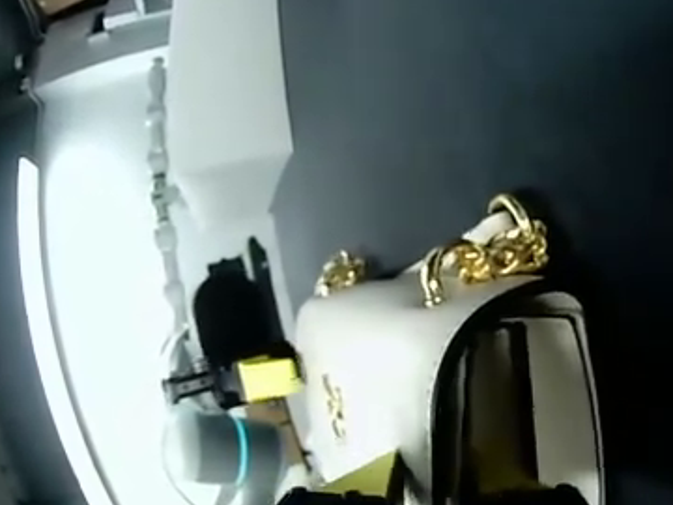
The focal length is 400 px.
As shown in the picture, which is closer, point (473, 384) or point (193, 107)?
point (473, 384)

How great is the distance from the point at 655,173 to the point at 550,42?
5.0 centimetres

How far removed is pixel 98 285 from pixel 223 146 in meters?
2.148

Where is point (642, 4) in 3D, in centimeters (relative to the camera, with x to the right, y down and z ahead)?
(6.5, -6.3, 5.9)

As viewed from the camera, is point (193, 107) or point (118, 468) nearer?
point (193, 107)

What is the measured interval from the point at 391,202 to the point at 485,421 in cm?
14.4

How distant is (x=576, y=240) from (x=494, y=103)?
55 millimetres

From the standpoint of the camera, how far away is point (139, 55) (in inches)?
101.48

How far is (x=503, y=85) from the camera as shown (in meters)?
0.114

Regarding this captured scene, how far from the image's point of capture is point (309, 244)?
0.439 meters

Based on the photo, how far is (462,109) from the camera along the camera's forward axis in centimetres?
13.8

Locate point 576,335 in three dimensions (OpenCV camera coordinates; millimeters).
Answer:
(64, 22, 91)

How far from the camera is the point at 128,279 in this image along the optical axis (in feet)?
6.989

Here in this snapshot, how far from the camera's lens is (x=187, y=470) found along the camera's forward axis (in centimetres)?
40.7

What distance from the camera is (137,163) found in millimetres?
2150

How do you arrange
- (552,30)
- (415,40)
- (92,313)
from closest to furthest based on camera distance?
(552,30), (415,40), (92,313)

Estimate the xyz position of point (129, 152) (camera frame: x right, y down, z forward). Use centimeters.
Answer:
(-129.5, -63.4, 216.5)

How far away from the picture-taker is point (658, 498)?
67 millimetres

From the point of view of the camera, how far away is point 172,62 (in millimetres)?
426

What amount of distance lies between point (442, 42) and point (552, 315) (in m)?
0.116

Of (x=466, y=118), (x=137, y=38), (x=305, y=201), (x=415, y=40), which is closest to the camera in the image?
(x=466, y=118)

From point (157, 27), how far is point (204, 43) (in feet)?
10.065

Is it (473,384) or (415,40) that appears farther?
(415,40)
